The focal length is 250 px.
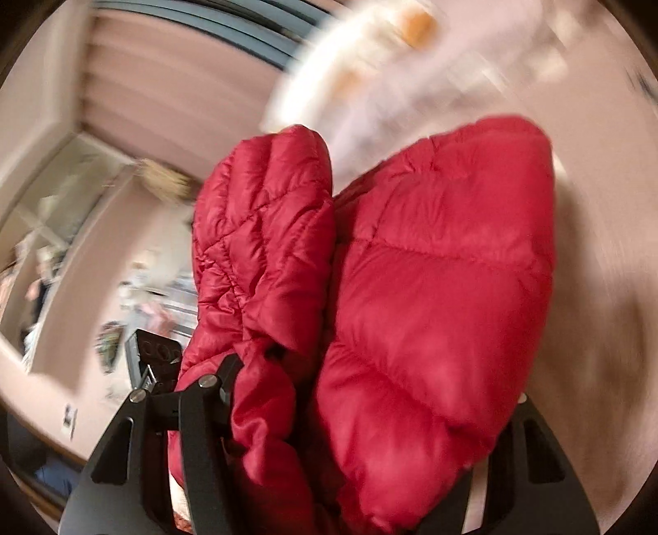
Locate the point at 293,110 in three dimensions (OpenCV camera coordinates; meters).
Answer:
(-0.086, -0.398, 0.550)

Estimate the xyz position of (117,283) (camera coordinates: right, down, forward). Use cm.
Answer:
(-134.8, 10.4, 119.7)

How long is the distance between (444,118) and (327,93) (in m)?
0.330

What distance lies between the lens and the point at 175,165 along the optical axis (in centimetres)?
146.7

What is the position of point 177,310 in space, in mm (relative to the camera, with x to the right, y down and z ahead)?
(-674, 195, 977)

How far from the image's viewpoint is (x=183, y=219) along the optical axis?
1.454 metres

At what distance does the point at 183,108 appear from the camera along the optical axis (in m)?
1.111

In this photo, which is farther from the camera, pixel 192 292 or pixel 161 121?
pixel 161 121

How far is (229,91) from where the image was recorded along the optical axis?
1.041 metres

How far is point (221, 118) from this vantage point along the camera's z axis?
119.1cm

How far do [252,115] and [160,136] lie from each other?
0.729 m

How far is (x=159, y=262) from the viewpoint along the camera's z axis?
128.4 cm

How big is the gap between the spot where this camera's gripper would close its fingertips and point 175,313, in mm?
1092

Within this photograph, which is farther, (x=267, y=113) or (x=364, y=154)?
(x=267, y=113)

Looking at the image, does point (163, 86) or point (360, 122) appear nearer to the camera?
point (360, 122)

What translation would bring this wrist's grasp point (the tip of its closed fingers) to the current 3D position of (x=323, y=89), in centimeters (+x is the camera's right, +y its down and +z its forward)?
(-1.0, -44.7, 34.7)

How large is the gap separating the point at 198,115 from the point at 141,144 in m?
0.583

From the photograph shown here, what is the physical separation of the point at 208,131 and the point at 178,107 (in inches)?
10.73

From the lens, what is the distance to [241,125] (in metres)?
1.229

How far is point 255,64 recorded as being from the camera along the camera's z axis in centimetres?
90.8

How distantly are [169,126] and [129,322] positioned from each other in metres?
1.228

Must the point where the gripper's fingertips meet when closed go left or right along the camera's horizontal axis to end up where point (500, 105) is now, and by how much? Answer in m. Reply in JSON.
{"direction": "right", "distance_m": 0.197}

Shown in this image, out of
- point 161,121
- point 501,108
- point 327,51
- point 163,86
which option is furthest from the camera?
point 161,121

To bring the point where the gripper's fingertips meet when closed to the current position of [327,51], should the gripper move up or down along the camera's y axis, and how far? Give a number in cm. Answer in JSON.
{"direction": "up", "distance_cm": 53.1}

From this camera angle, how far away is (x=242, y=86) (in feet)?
3.340

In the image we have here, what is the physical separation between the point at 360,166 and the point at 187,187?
172.6 cm

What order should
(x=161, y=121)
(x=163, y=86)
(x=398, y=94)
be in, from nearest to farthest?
(x=398, y=94) < (x=163, y=86) < (x=161, y=121)
